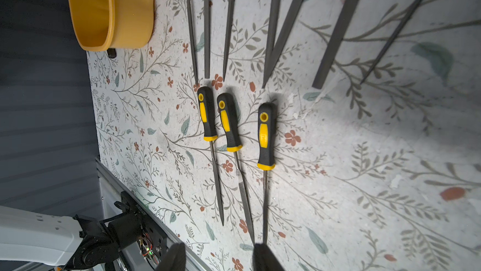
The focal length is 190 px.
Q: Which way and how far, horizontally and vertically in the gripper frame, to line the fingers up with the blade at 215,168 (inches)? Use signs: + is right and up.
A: -0.4, -1.7
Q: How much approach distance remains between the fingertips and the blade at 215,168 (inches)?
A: 5.6
